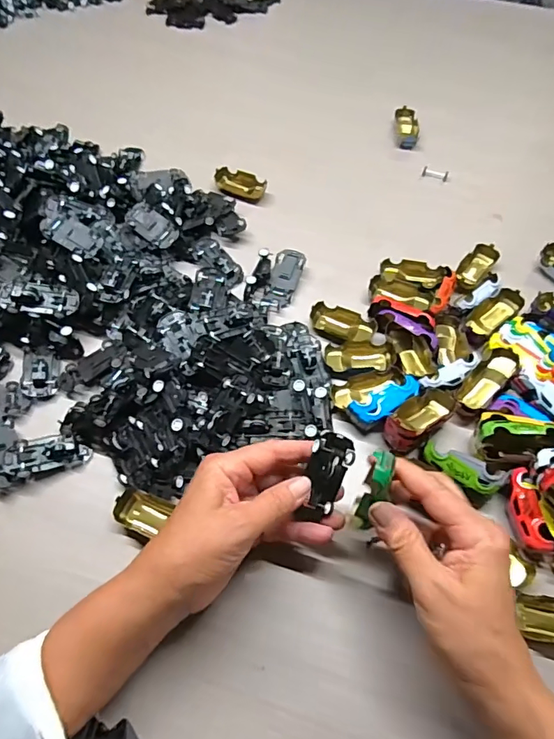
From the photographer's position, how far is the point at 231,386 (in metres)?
0.377

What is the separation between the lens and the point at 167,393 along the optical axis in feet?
1.243

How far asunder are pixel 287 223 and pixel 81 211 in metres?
0.221

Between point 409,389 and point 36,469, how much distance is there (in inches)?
12.44

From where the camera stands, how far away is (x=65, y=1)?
0.788m

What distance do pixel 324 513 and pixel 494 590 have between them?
0.116 metres

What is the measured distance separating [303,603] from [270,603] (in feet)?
0.077

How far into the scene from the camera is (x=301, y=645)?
321 mm

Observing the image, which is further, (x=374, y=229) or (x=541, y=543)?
(x=374, y=229)

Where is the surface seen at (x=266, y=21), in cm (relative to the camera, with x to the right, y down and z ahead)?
(-1.7, -58.4, 78.4)

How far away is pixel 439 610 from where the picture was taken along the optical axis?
0.262 m

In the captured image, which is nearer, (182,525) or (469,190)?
(182,525)

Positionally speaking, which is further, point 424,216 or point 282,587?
point 424,216

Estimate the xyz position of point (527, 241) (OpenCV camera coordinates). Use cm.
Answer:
(28.5, -14.5, 52.9)

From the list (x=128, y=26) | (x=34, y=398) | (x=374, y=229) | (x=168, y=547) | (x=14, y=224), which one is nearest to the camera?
(x=168, y=547)

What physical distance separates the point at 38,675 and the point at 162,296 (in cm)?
30.3

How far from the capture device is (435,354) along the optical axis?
1.396 ft

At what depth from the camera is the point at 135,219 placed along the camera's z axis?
491 mm

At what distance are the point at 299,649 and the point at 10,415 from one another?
0.301 meters

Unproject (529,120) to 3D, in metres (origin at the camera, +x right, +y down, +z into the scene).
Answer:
(0.358, -0.352, 0.660)

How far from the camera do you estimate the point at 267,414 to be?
1.266 feet

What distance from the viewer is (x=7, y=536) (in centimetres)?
37.1

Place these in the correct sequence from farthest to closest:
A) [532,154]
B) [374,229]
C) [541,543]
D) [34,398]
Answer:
[532,154], [374,229], [34,398], [541,543]
